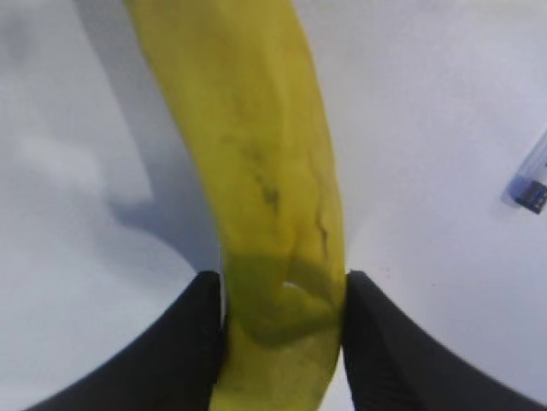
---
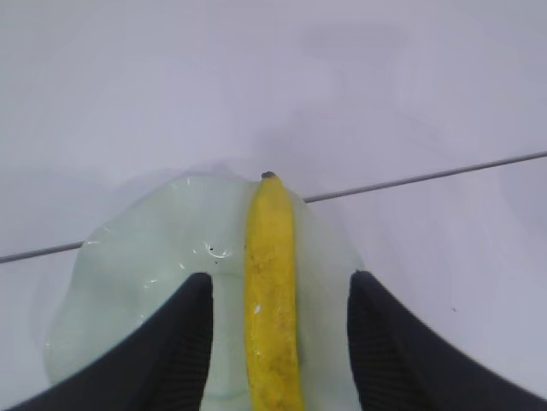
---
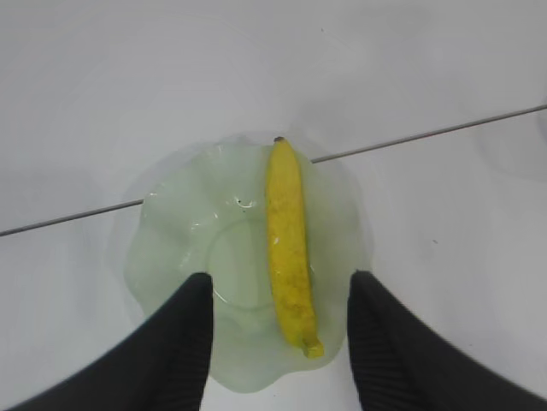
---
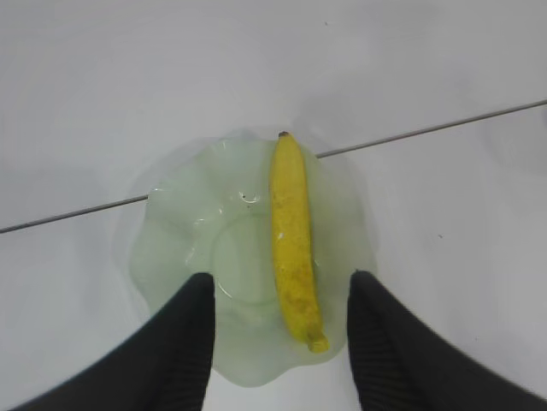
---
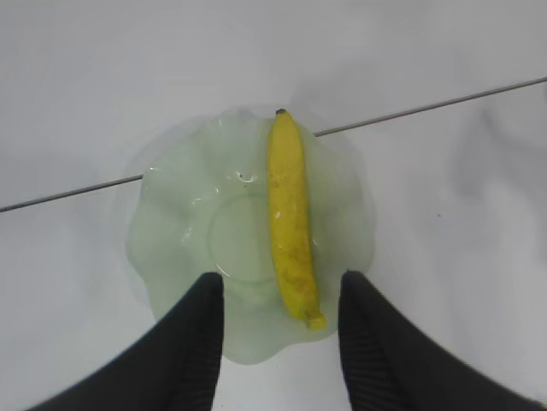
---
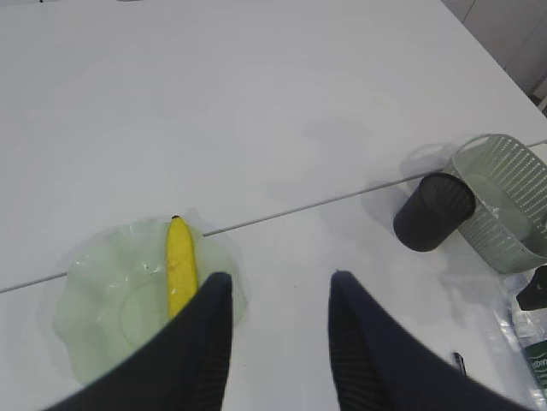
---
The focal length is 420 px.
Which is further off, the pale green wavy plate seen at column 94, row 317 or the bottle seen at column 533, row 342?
bottle

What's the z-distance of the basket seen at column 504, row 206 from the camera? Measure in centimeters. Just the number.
73.6

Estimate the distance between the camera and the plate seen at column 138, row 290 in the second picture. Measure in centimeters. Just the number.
31.7

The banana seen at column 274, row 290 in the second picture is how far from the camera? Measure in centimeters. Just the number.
29.8

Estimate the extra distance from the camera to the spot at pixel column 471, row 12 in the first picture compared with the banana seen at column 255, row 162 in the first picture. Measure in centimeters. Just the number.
2.8

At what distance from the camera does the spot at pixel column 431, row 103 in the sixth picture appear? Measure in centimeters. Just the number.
86.1

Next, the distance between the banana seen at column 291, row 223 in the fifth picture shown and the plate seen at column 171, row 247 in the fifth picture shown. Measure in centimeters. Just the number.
11.5

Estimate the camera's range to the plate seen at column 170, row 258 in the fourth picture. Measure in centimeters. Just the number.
39.8

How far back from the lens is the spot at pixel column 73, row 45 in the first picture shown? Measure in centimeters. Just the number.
10.6

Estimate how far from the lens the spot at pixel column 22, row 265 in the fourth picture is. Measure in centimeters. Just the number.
42.3

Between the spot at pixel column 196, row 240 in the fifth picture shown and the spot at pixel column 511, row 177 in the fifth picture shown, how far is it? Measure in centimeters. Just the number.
33.4

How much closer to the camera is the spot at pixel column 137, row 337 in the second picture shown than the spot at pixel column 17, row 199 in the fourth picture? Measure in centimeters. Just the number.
35.8

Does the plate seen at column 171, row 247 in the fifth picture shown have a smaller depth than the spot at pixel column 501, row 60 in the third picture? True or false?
True.

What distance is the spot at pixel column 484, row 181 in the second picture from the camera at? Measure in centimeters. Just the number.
39.8

